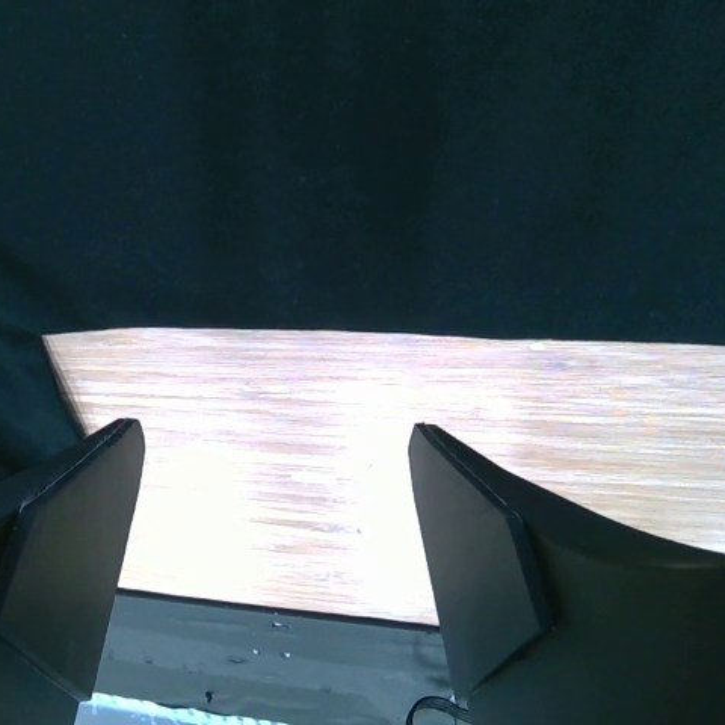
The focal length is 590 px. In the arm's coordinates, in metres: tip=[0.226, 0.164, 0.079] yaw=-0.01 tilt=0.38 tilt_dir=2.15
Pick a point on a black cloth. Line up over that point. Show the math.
Black cloth: at (281, 151)
Where the gripper would land: (317, 315)
Gap right in the picture ≈ -0.013 m
Gap up in the picture ≈ 0.054 m
Picture right, in the arm's axes = (cos(yaw), sin(yaw)) = (cos(-0.01), sin(-0.01)) = (1.000, -0.010)
Picture up, in the arm's axes = (-sin(yaw), cos(yaw)) = (0.010, 1.000)
Move = gap right · picture right + gap up · picture up = -0.013 · (1.000, -0.010) + 0.054 · (0.010, 1.000) = (-0.012, 0.054) m
Goal = tip + move = (0.226, 0.164) + (-0.012, 0.054) = (0.214, 0.218) m
Length of the move = √((-0.012)² + 0.054²) = 0.055 m
Already lined up (within 0.02 m)? 0.055 ≥ 0.02, so no
